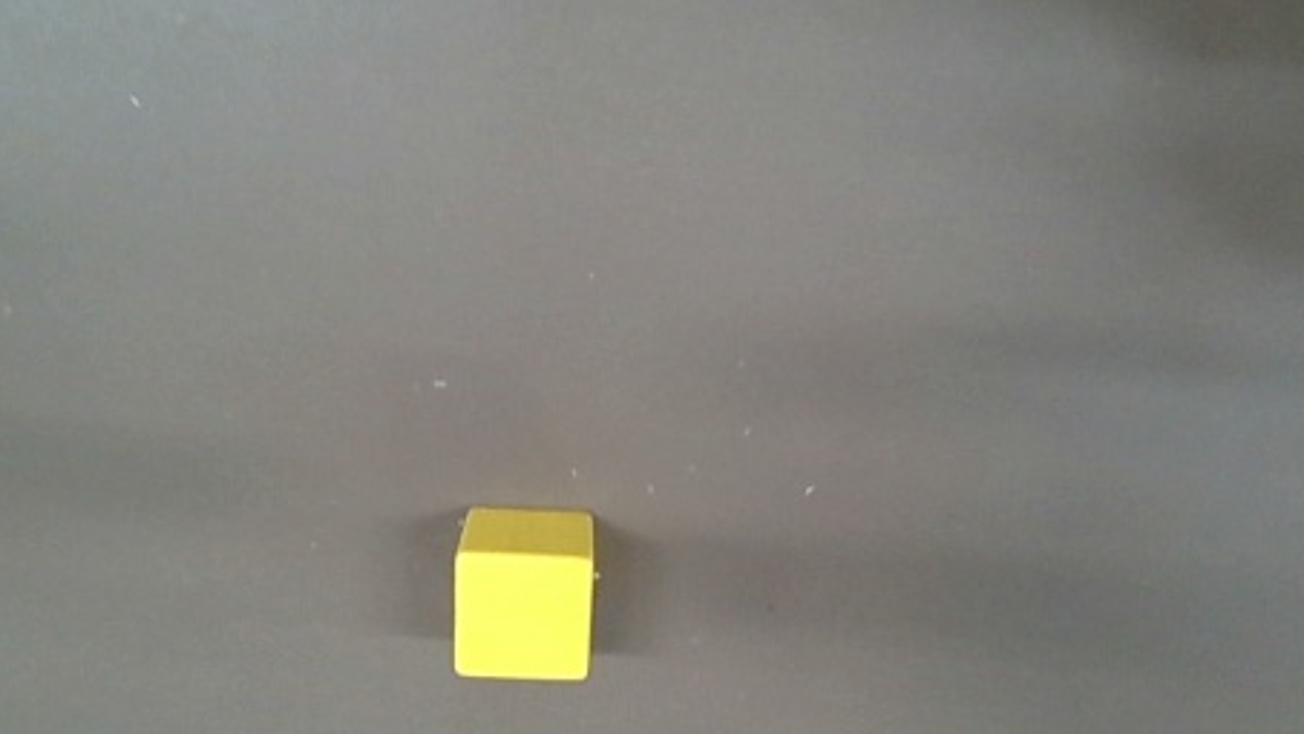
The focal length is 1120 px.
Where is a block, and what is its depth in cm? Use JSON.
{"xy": [525, 588], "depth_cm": 40.2}
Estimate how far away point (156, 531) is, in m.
0.45
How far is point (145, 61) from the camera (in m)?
0.40
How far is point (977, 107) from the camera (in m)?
0.41
